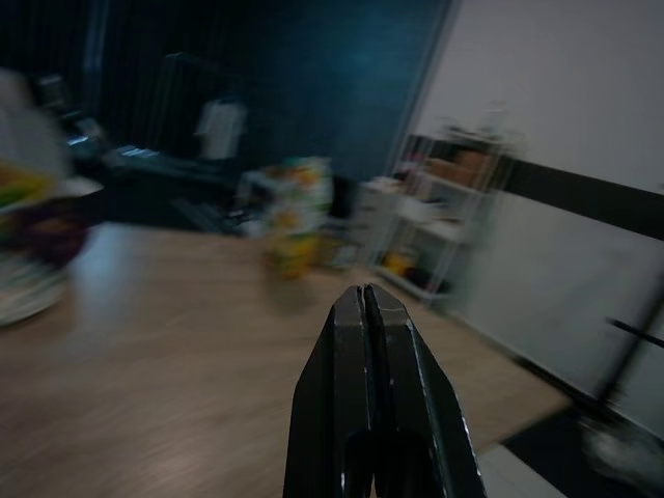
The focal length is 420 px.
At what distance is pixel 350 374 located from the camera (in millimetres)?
72

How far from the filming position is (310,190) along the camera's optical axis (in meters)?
0.701

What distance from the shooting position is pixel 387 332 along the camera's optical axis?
0.082 m

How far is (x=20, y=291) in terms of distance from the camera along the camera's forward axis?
0.452m

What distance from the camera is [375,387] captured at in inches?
2.88

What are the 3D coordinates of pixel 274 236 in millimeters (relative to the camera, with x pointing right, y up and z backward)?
(-103, 25, -739)

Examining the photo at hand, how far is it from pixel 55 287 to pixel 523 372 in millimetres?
718

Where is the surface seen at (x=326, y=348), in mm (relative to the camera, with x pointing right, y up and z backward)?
(-1, -19, -80)

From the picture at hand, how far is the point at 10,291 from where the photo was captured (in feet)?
1.469

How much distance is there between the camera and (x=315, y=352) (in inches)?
3.22

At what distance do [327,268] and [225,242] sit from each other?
0.733 ft

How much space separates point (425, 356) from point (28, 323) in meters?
0.474

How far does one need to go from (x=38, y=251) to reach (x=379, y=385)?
0.573 meters

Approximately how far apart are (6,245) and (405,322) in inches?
23.42

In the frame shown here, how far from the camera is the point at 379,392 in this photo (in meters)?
0.072

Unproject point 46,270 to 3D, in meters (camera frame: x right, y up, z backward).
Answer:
(-0.360, -0.026, -0.513)

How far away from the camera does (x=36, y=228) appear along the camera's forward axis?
1.614ft
